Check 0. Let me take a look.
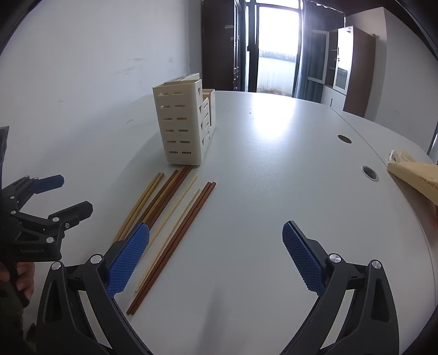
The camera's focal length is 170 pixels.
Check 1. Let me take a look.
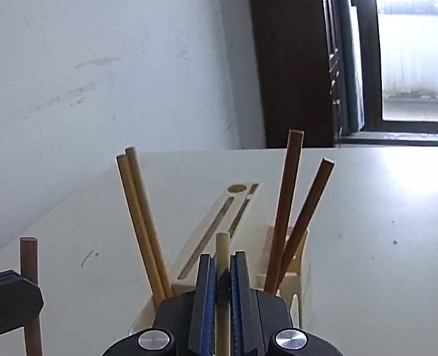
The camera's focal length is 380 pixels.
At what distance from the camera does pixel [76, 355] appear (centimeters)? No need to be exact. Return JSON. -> {"answer_cm": 37}
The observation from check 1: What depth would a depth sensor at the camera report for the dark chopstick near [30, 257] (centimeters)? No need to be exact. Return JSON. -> {"answer_cm": 13}
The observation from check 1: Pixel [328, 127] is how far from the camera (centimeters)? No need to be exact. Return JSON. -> {"answer_cm": 213}
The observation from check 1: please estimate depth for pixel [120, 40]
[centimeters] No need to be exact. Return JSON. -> {"answer_cm": 102}
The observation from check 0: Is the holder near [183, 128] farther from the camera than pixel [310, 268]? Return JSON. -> {"answer": true}
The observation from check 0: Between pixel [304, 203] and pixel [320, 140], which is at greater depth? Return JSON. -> {"answer": "pixel [320, 140]"}
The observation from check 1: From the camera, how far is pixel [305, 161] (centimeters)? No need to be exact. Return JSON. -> {"answer_cm": 77}
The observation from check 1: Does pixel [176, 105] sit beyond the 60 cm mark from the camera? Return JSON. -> {"answer": true}
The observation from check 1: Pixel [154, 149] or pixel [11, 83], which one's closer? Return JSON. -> {"answer": "pixel [11, 83]"}
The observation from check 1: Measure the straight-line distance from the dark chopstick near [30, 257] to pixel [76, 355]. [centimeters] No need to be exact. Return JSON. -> {"answer_cm": 31}
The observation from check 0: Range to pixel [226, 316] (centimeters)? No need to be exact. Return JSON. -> {"answer_cm": 14}
